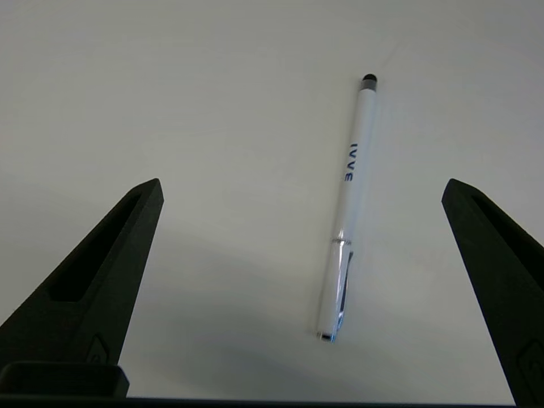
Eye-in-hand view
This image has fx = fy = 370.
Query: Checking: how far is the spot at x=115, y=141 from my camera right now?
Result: Approx. 26.4 centimeters.
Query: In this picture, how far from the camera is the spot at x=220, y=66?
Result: Approx. 27.4 centimeters.
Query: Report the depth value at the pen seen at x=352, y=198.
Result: Approx. 24.7 centimeters.
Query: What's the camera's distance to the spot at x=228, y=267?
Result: Approx. 24.1 centimeters.
